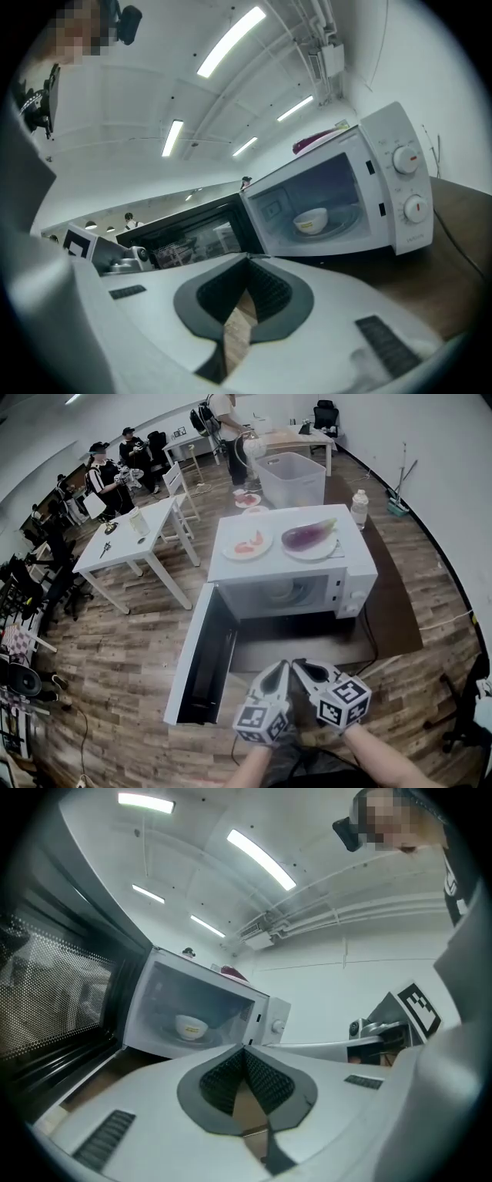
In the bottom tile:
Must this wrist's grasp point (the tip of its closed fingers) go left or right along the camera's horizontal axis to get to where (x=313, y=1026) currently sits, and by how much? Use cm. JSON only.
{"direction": "right", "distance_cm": 107.4}

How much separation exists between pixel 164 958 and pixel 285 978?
8.293 feet

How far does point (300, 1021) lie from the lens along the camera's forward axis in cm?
190.4

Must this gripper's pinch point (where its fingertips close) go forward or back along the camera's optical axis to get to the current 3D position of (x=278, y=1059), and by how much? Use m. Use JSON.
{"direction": "back", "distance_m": 0.037}

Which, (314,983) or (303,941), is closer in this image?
(314,983)

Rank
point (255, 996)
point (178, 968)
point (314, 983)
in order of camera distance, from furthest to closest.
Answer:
1. point (314, 983)
2. point (255, 996)
3. point (178, 968)

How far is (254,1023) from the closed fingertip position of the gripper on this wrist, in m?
0.233

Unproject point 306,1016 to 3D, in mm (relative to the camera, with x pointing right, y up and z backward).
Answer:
(1024, -523, -1852)

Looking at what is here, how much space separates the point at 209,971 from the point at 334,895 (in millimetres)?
2866

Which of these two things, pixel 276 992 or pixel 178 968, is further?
pixel 276 992

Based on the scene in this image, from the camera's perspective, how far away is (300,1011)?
1977mm

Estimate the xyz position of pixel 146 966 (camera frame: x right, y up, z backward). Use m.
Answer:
(-0.210, 0.041, -0.194)

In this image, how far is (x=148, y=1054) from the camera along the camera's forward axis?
20.7cm

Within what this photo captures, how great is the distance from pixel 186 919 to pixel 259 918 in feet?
9.404

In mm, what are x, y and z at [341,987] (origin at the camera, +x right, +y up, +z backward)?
(1502, -28, -1552)

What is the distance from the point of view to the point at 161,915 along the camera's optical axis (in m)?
3.214

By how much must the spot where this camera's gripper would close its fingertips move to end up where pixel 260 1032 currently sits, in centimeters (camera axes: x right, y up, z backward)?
(3.1, -8.3, -21.8)

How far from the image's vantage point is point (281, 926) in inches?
97.04

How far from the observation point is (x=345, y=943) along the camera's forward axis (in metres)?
1.696

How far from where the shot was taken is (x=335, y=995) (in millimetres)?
1593

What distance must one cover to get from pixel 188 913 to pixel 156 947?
4524 millimetres

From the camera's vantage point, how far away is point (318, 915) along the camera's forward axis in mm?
1721

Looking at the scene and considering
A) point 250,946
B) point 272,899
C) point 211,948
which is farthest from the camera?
point 211,948

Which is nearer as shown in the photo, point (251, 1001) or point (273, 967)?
point (251, 1001)

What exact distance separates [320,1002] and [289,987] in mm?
728

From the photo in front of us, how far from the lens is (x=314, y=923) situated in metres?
1.938

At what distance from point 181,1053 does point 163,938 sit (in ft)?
14.916
